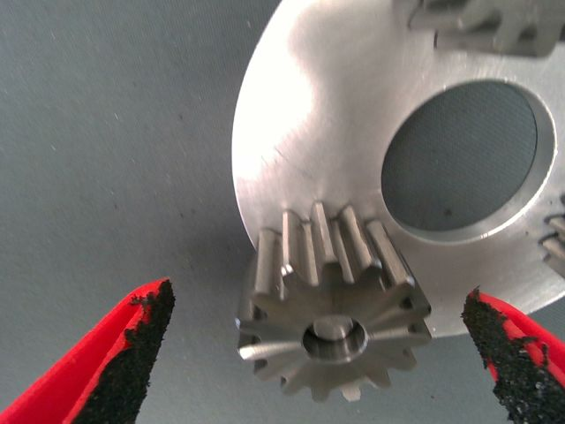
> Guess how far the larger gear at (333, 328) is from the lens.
Roughly 9.2 centimeters
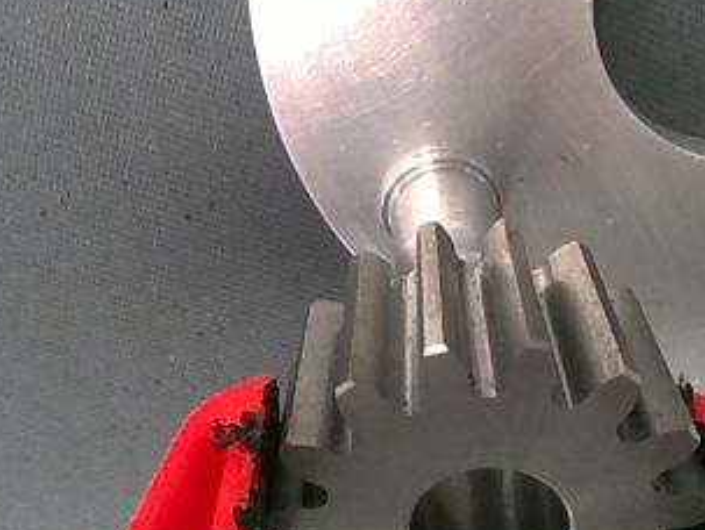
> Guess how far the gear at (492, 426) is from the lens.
Roughly 7.9 centimeters
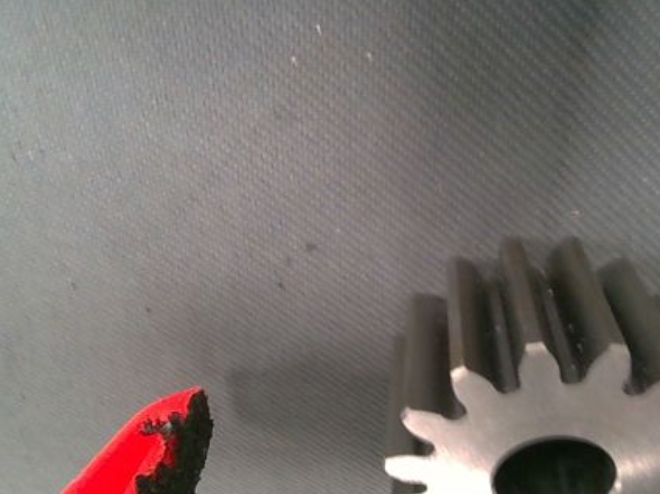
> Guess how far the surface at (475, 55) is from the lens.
Roughly 7.3 centimeters
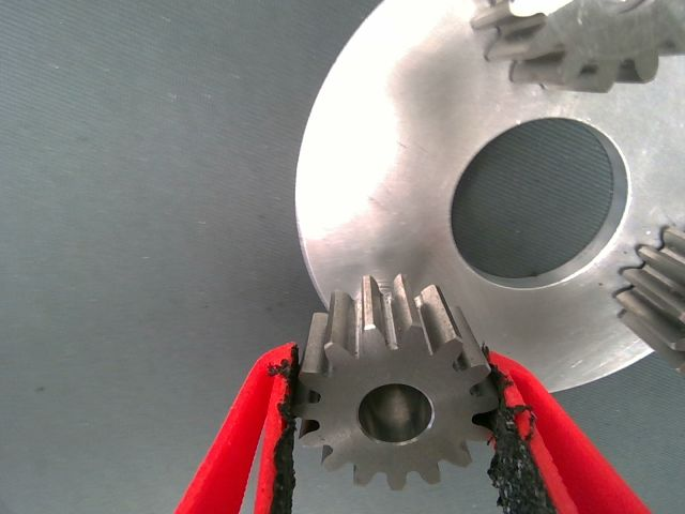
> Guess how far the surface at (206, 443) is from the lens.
Roughly 16.7 centimeters
